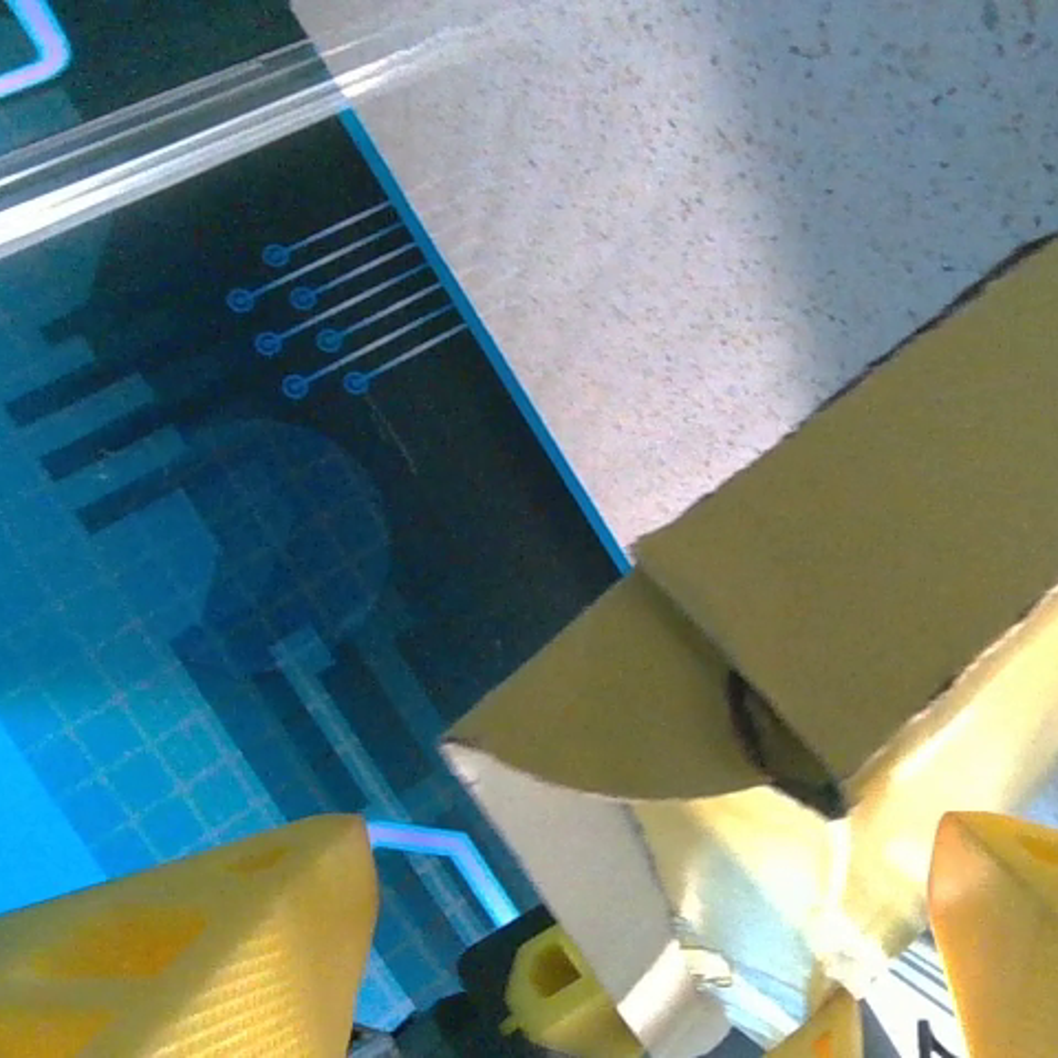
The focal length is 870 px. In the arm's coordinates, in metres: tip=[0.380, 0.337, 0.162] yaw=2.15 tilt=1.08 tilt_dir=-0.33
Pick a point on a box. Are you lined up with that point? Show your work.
Box: pixel (871, 638)
Where the gripper would land, going straight down: right of the image
Gap right in the image: about -0.001 m
Gap up in the image: about 0.022 m
Image right, in the arm's axes = (cos(yaw), sin(yaw)) = (cos(2.15), sin(2.15)) = (-0.547, 0.837)
Image up, in the arm's axes = (-sin(yaw), cos(yaw)) = (-0.837, -0.547)
Move = gap right * image right + gap up * image up = -0.001 * (-0.547, 0.837) + 0.022 * (-0.837, -0.547) = (-0.018, -0.013) m
Target = tip + move = (0.380, 0.337) + (-0.018, -0.013) = (0.362, 0.324) m
Distance to move = sqrt((-0.018)^2 + (-0.013)^2) = 0.022 m
Lined up (within 0.02 m)? 0.022 >= 0.02, so no
